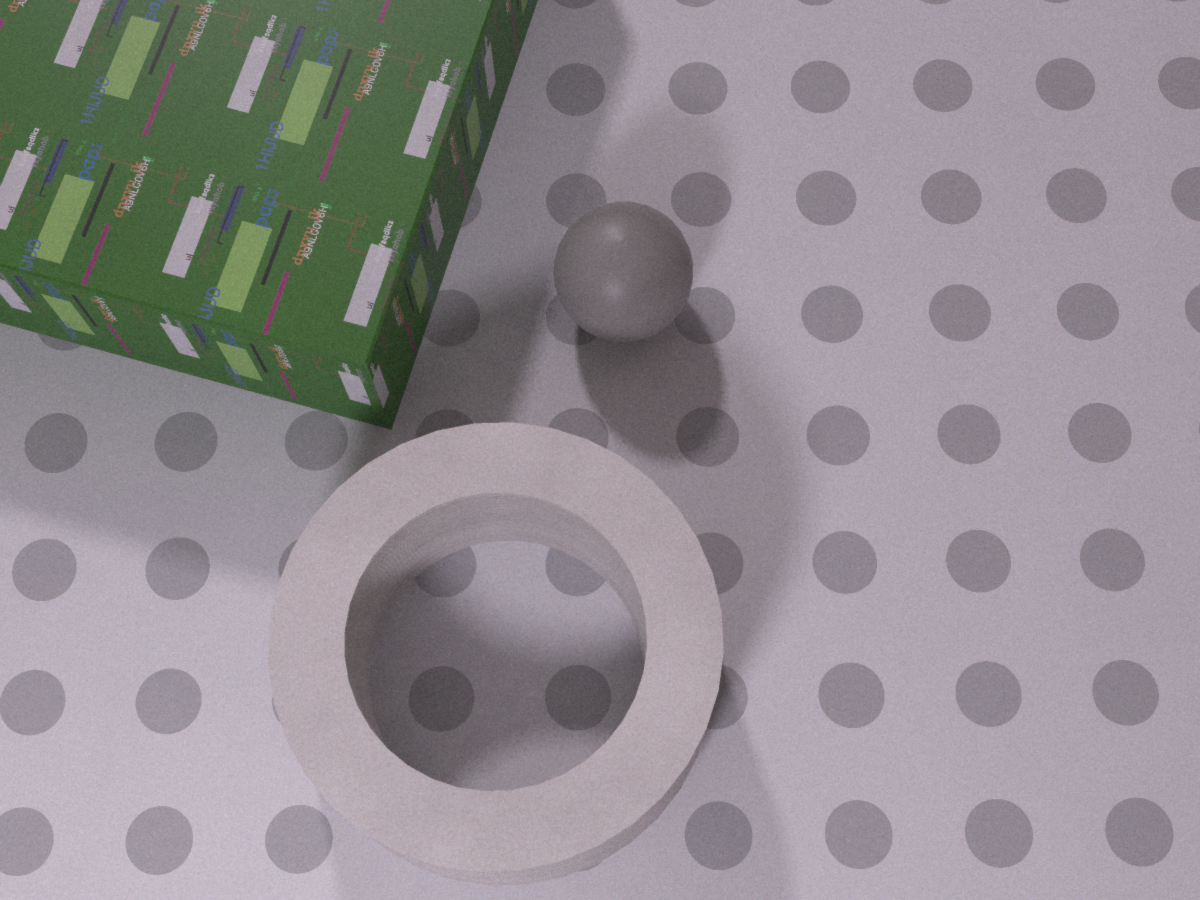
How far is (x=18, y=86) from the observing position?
0.487m

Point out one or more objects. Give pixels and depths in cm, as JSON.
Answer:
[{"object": "ball", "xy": [623, 271], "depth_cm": 48.5}]

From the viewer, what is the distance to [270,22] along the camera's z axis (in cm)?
49.2

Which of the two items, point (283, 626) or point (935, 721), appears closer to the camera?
point (283, 626)

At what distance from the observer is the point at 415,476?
0.458 m

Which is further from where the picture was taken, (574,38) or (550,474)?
(574,38)

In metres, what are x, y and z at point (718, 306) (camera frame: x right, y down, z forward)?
(0.035, -0.042, 0.523)

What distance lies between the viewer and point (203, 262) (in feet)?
1.542

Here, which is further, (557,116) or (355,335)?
(557,116)

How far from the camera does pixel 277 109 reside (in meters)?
0.484

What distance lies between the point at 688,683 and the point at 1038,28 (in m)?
0.247

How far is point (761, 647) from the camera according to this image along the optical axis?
1.614ft

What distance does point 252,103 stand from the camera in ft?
1.589

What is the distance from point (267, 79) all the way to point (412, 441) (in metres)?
0.111

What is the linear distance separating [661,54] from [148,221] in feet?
0.558

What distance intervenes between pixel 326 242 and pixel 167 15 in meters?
0.084

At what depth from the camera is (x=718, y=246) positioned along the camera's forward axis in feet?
1.736

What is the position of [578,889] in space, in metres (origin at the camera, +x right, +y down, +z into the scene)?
(-0.006, 0.117, 0.472)
